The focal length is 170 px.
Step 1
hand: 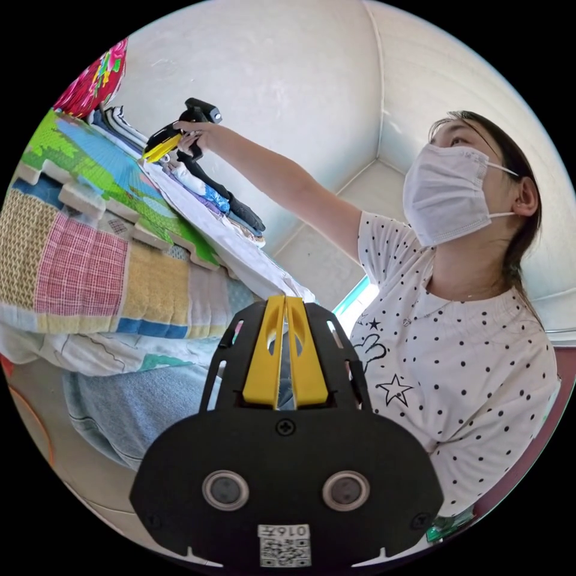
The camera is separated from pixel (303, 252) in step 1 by 2.20 m.
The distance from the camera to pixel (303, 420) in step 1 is 0.05 m.
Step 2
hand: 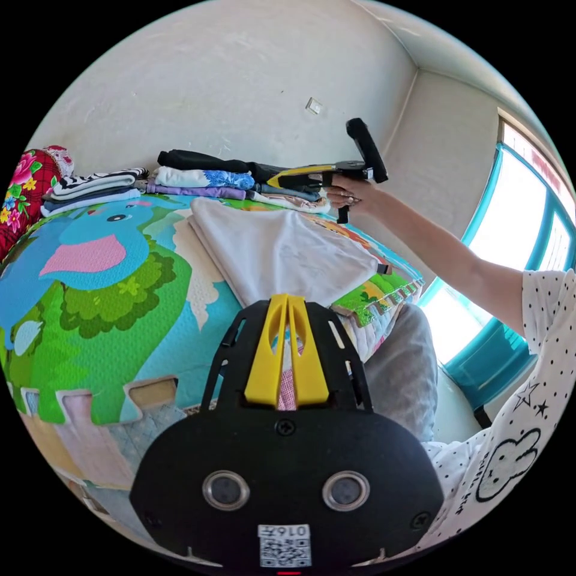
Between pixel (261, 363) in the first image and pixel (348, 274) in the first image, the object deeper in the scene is pixel (348, 274) in the first image.
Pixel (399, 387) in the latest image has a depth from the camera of 0.29 m.
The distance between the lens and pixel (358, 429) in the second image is 0.04 m.
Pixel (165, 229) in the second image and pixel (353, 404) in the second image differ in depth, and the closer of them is pixel (353, 404) in the second image.
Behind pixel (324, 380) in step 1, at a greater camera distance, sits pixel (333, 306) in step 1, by 1.93 m.
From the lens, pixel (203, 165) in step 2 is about 0.45 m away.
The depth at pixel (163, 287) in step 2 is 0.15 m.
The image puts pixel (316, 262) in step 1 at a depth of 2.13 m.
